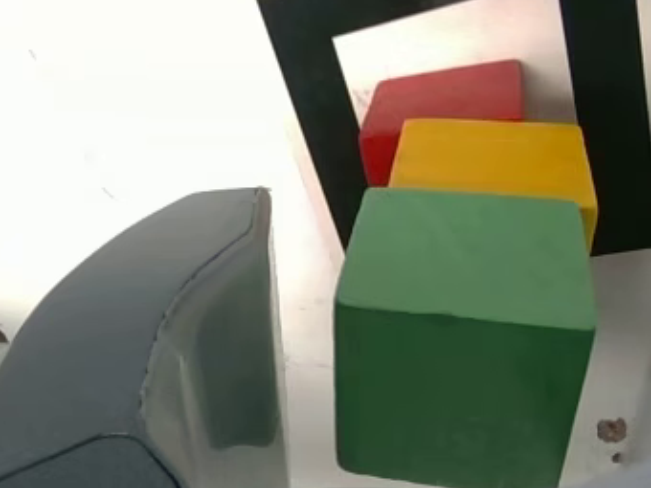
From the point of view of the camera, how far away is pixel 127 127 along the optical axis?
24.8cm

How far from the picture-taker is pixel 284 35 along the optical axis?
0.22m

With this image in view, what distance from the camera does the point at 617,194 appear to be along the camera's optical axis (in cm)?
23.0

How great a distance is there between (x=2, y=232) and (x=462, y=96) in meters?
0.18

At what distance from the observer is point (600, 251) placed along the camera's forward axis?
0.24 m

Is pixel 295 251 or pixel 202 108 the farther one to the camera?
pixel 295 251

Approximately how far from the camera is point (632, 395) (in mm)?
269

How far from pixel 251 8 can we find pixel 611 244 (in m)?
0.13

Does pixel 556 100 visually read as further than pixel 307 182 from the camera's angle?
No

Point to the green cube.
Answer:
(464,341)

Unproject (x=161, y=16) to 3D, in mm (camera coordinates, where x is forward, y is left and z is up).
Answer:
(225, 50, 69)

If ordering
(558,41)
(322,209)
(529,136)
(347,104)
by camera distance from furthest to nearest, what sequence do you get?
(322,209)
(347,104)
(558,41)
(529,136)

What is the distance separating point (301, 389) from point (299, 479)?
54mm

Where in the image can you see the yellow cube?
(494,159)

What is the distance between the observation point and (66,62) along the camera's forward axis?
239 mm

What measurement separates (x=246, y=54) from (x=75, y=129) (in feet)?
0.23

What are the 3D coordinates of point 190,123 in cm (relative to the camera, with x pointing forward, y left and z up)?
(24.3, 4.4, 3.9)

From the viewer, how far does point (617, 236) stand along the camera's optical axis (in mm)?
237

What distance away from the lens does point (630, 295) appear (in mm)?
248
